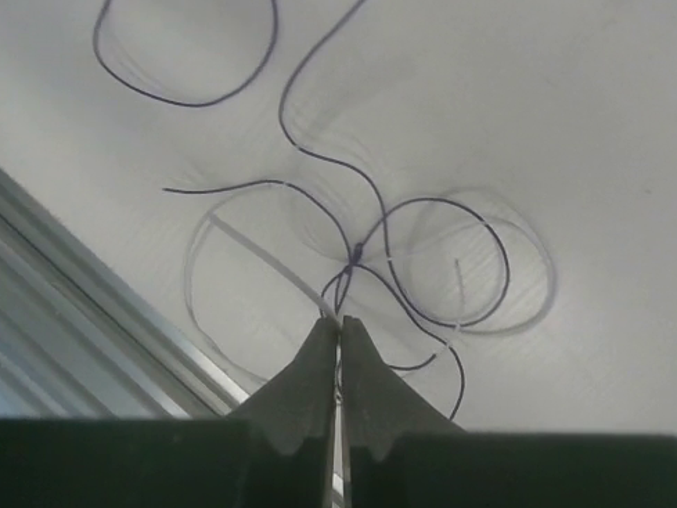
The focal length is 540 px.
pixel (180, 209) depth estimate	357 millimeters
camera range to pixel (252, 313)	357 millimeters
3D dist pixel (180, 209) to pixel (357, 3)	170 millimeters
pixel (517, 68) distance to camera	324 millimeters
sensor-to-pixel (488, 198) distance	333 millimeters
pixel (357, 3) camera range	331 millimeters
pixel (201, 360) camera distance	366 millimeters
